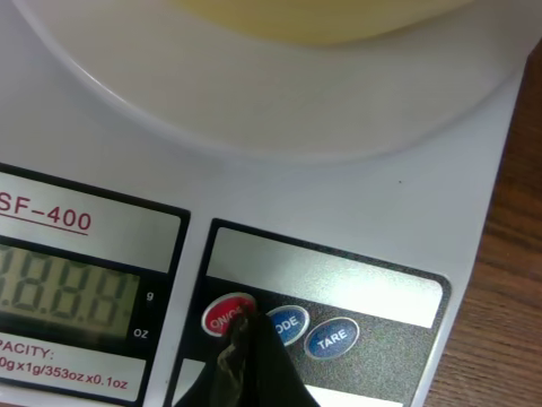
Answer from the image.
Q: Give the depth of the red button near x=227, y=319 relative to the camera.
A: I'd estimate 0.096 m.
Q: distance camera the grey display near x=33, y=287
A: Looks like 0.089 m.
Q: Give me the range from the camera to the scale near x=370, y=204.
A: Roughly 0.098 m.
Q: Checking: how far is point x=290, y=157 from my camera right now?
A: 0.085 m or so.
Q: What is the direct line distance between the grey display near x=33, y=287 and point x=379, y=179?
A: It comes to 0.093 m.
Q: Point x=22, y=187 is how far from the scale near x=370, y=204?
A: Around 0.087 m, point to point.
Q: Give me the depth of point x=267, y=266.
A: About 0.096 m from the camera.
